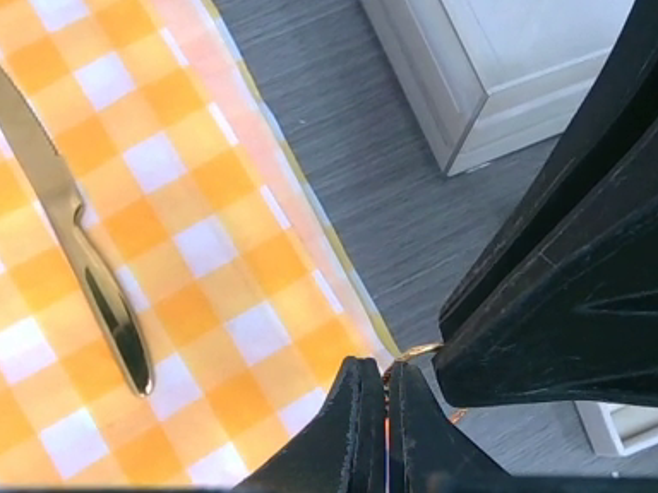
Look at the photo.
**Question:** Tell me the distance from the camera to the surface at <204, 105>. Answer in a sentence.
**Answer:** The surface at <204, 105> sits 370 millimeters from the camera.

**Question:** Can you tell if the surface at <280, 105> is more than 680 millimeters away from the camera? Answer yes or no.
**Answer:** no

**Question:** I need to know which is nearer the camera, the surface at <365, 314> or the surface at <357, 377>. Answer in a sentence.
**Answer:** For the surface at <365, 314> versus the surface at <357, 377>, closer to the camera is the surface at <357, 377>.

**Question:** Does the surface at <487, 120> or the surface at <249, 151> sit farther from the camera? Answer in a sentence.
**Answer:** Comparing the surface at <249, 151> and the surface at <487, 120>, the more distant object is the surface at <249, 151>.

**Question:** What's the distance to the surface at <523, 445> from the camera position? Answer in a sentence.
**Answer:** The estimated depth of the surface at <523, 445> from the camera is 333 millimeters.

**Question:** Judging from the image, how far is the surface at <523, 445> from the surface at <357, 377>? Answer in a sentence.
**Answer:** The surface at <523, 445> and the surface at <357, 377> sit about 237 millimeters from each other.

